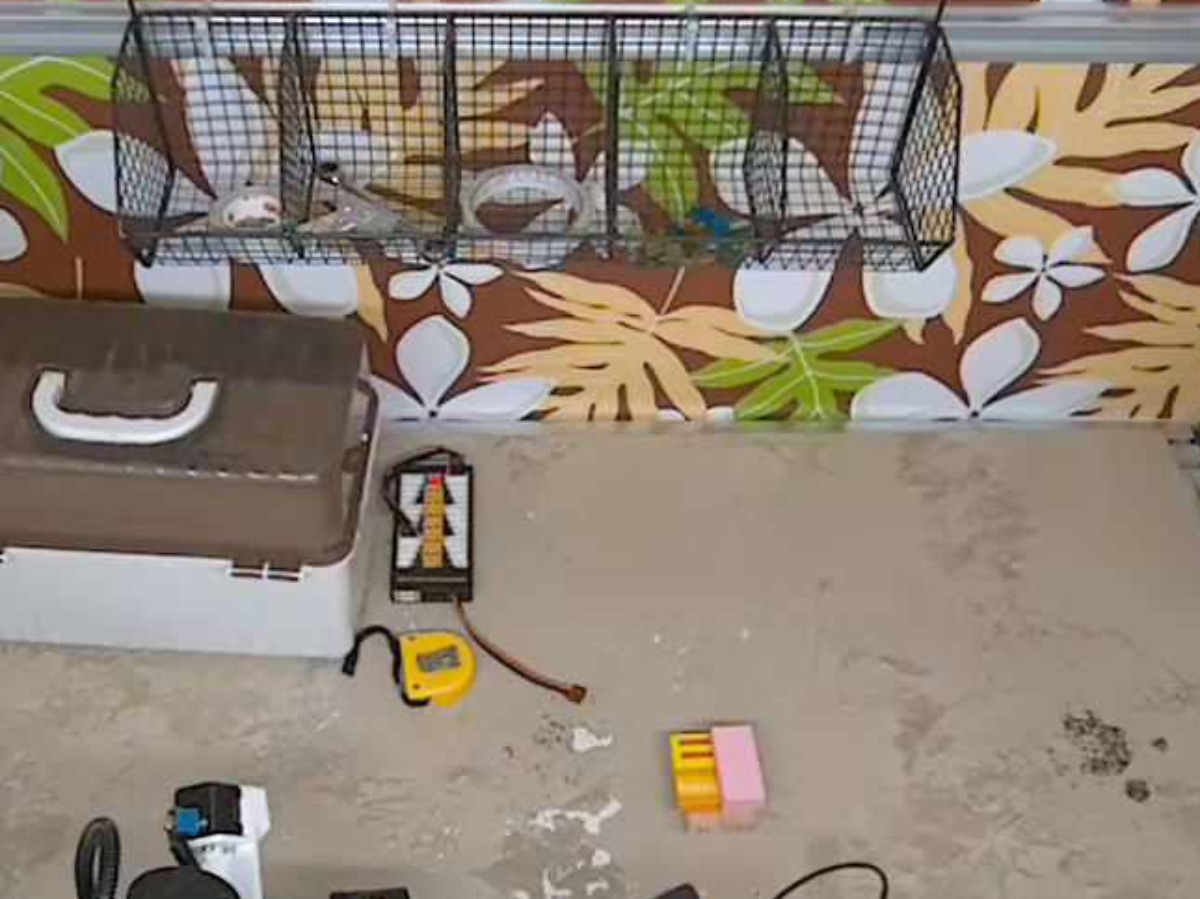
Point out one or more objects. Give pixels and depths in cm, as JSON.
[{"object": "brown lid tool box", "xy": [136, 514], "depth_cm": 96.6}, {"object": "yellow tape measure", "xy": [440, 669], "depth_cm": 104.2}, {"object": "black orange battery charger", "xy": [430, 522], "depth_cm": 114.2}, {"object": "red black cable", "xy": [570, 689], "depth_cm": 105.1}]
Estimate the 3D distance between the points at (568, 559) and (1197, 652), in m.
0.51
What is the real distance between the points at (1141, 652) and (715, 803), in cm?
39.0
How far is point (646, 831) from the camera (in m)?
0.98
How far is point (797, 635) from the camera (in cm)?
109.1
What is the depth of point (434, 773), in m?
1.01
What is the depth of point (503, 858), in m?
0.97
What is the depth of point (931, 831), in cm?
98.4
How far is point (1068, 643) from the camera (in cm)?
108.7
